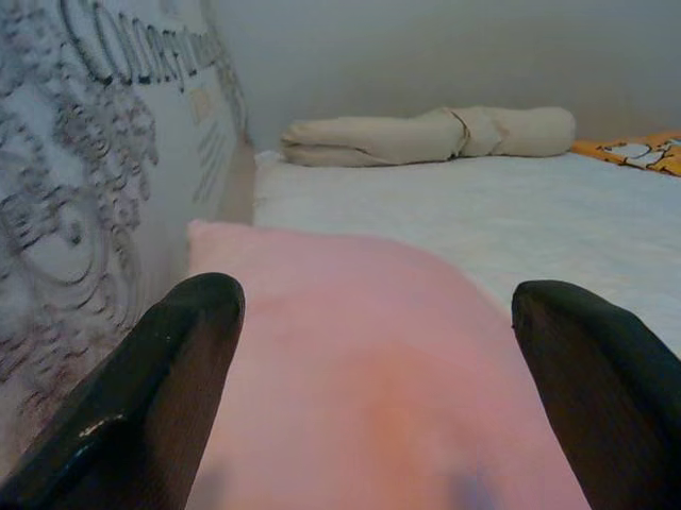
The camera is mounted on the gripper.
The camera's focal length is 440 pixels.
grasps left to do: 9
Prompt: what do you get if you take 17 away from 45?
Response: 45 minus 17 is 28.

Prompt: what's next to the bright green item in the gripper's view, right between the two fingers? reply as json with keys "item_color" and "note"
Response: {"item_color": "pink", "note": "the item between the fingers is pink, not bright green"}

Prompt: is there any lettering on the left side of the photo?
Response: yes, there's some dark lettering on the white surface at the left.

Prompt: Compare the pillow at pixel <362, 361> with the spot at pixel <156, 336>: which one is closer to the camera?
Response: Between the spot at pixel <156, 336> and the pillow at pixel <362, 361>, the nearer to the camera turns out to be the spot at pixel <156, 336>.

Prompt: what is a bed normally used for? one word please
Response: sleeping

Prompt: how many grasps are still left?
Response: 9 grasps left

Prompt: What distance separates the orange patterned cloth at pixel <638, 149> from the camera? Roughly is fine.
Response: From the lens, the orange patterned cloth at pixel <638, 149> is about 1220 millimetres away.

